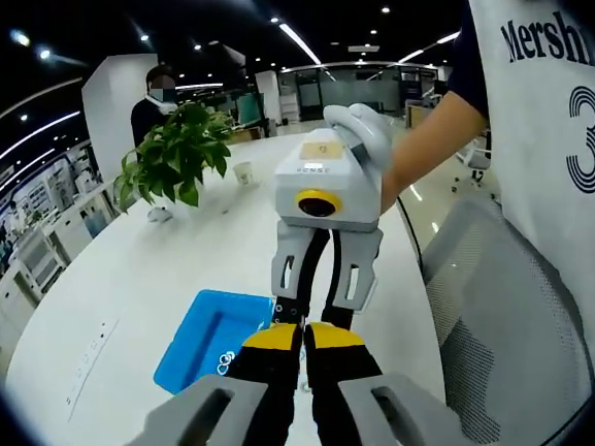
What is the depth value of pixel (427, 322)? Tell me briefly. The distance between the lens and pixel (427, 322) is 0.248 meters.
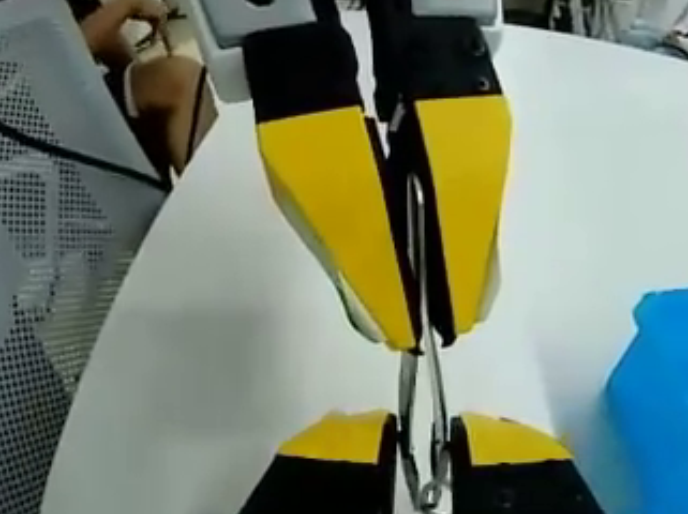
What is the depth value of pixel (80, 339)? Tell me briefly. The distance between the lens and pixel (80, 339) is 0.228 meters.
